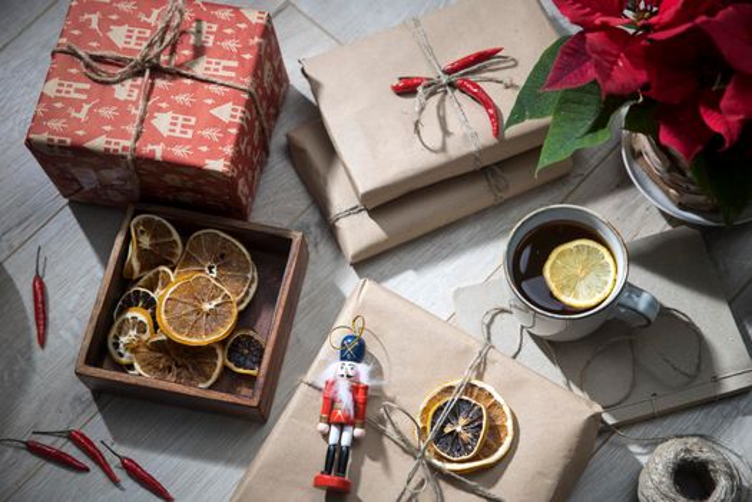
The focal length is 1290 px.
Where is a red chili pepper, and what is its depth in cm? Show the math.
Position in the image: (40, 303)
Edge pixels: (37, 247), (42, 347)
Apparent size = √((42 - 37)² + (347 - 247)²) = 100 px
Actual size ≈ 7.9 cm
Depth = focal length · actual size / apparent size = 1290 · 7.9 / 100 = 101.9 cm
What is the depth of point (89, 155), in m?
0.937
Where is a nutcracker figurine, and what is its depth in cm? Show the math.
Position in the image: (343, 412)
Edge pixels: (331, 489), (358, 330)
Apparent size = √((358 - 331)² + (489 - 330)²) = 161 px
Actual size ≈ 11.2 cm
Depth = focal length · actual size / apparent size = 1290 · 11.2 / 161 = 89.7 cm
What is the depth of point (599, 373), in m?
0.964
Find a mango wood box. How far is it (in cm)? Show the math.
Position in the image: (257, 314)
Edge pixels: (82, 380), (305, 266)
Apparent size = √((305 - 82)² + (380 - 266)²) = 250 px
Actual size ≈ 18.7 cm
Depth = focal length · actual size / apparent size = 1290 · 18.7 / 250 = 96.5 cm
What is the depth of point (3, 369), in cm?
100.3
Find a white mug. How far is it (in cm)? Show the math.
Position in the image: (592, 317)
Edge pixels: (512, 230), (646, 324)
Apparent size = √((646 - 512)² + (324 - 230)²) = 164 px
Actual size ≈ 11.5 cm
Depth = focal length · actual size / apparent size = 1290 · 11.5 / 164 = 90.5 cm
